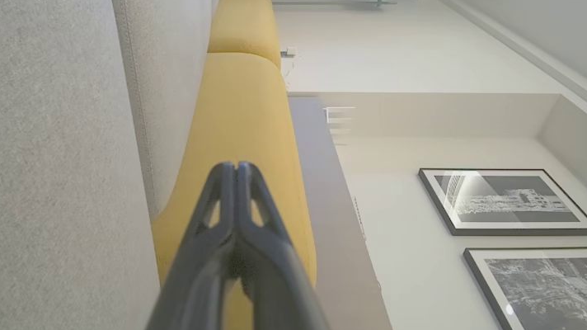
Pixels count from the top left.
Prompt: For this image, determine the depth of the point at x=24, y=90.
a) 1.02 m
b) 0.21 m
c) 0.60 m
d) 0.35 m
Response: b

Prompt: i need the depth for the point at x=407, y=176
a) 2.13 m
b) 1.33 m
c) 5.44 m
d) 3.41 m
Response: a

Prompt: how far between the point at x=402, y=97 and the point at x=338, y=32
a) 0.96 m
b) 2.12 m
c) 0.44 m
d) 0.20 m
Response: a

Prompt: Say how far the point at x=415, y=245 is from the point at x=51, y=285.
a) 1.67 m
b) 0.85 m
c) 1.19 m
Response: a

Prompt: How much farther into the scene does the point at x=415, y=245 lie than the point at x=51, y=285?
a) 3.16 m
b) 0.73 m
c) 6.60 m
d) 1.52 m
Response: d

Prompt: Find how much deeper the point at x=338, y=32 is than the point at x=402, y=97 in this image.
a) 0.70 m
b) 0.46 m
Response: a

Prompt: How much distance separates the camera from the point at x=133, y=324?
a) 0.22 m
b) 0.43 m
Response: b

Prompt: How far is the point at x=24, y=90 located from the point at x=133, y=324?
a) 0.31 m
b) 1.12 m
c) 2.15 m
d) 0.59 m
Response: a

